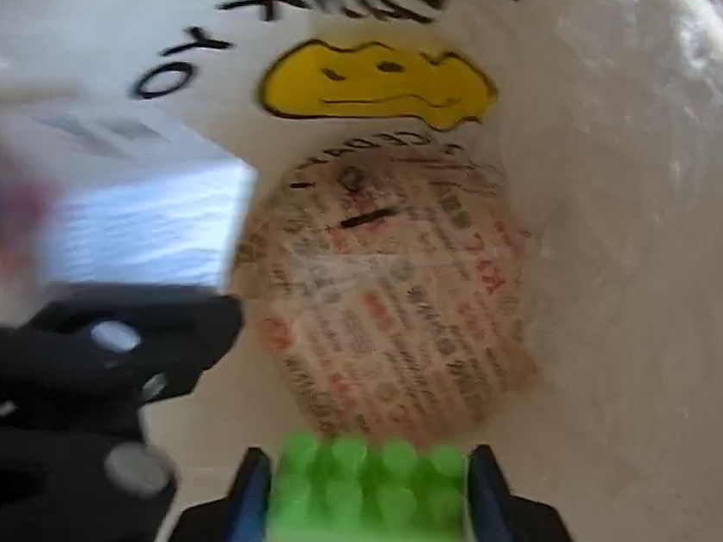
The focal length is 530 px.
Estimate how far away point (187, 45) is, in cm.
15.5
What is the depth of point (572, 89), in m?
0.114
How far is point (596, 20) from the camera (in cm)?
8.2
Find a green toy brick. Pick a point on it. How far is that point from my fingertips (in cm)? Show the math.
Where the fingertips would meet: at (370, 480), depth ≈ 12.9 cm
Green toy brick: at (346, 499), depth ≈ 9.8 cm
Ahead = object depth − fingertip depth = 9.8 − 12.9 = -3.1 cm
Right of the fingertips ≈ -0.5 cm
Down from the fingertips ≈ -0.5 cm
Distance = √(ahead² + right² + down²) = √((-3.1)² + (-0.5)² + (-0.5)²) = 3.2 cm
